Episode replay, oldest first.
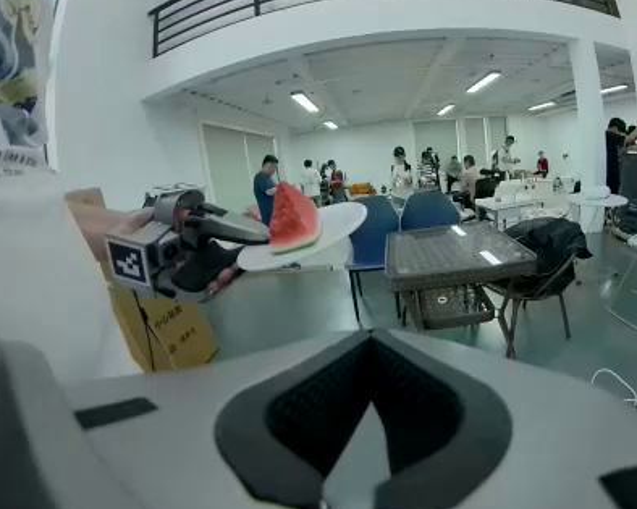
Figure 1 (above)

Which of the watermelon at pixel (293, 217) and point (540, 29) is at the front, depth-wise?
The watermelon at pixel (293, 217)
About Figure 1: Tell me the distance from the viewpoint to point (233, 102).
423cm
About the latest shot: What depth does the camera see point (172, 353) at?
146cm
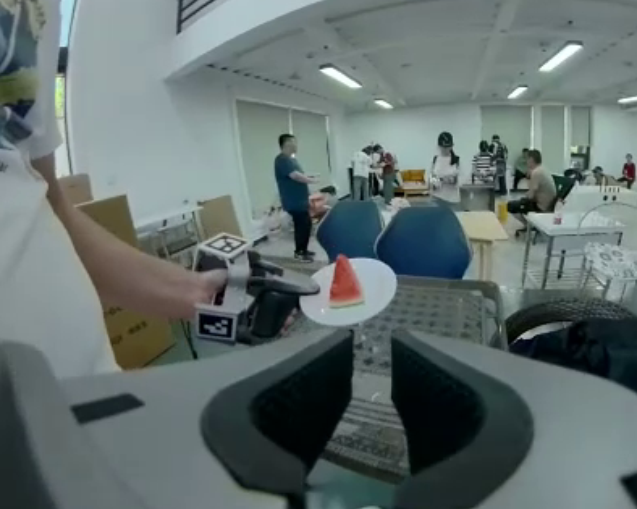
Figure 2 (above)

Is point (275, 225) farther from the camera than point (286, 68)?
Yes
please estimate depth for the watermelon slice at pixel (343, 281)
37cm
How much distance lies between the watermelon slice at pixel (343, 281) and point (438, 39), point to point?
369cm
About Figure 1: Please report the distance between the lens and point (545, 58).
205cm
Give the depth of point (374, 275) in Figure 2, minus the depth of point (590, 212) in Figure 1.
-137cm
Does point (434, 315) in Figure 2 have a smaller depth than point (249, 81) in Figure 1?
Yes
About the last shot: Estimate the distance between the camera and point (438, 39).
219cm
